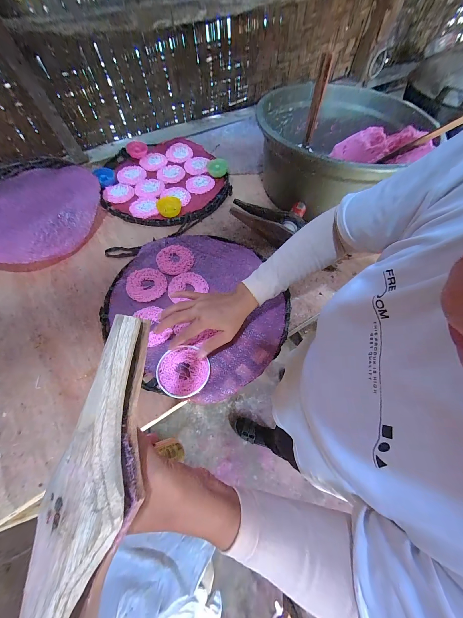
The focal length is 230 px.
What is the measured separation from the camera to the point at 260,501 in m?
0.241

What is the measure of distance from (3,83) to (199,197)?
0.585m

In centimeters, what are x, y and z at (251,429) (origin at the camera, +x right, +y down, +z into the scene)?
(10.2, 61.9, 115.9)

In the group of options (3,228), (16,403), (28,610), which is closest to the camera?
(28,610)

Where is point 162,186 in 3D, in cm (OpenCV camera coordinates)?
(-19.1, -33.8, 62.3)

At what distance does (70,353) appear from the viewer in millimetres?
408

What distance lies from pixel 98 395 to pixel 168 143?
80.4 centimetres

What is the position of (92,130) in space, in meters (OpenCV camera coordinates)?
(-0.464, -0.596, 0.755)

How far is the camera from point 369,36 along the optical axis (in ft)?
3.308

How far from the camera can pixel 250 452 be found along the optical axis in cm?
112.2

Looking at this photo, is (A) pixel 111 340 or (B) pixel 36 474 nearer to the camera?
(A) pixel 111 340

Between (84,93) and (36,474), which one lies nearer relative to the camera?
(36,474)

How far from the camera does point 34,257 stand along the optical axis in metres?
0.473

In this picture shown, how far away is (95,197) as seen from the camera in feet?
1.813

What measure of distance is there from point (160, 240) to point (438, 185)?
1.550 ft

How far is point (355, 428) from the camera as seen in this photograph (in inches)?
9.02

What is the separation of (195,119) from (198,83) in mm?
102

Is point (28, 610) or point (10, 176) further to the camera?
point (10, 176)

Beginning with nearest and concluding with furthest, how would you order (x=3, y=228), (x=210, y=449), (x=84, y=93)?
(x=3, y=228) → (x=84, y=93) → (x=210, y=449)

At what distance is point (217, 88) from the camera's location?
2.732ft

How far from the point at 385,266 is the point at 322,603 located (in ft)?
1.100

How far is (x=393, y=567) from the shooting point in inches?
7.35

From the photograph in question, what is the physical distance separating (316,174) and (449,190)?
0.346 meters
